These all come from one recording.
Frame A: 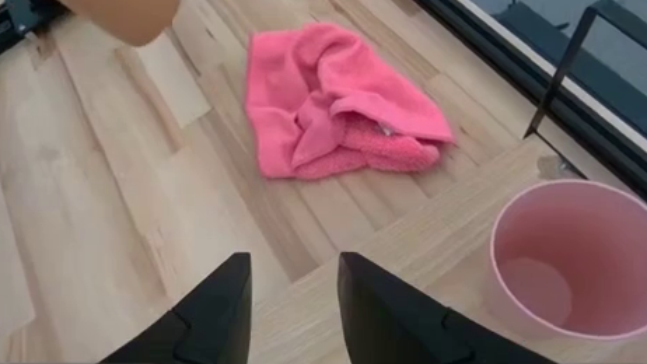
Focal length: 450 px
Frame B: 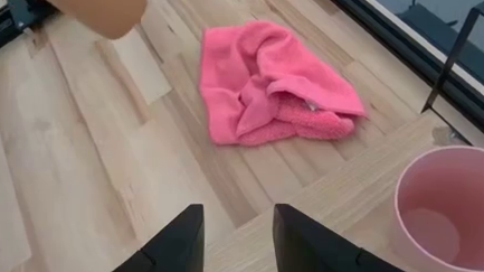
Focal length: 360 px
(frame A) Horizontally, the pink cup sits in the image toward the right.
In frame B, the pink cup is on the right.
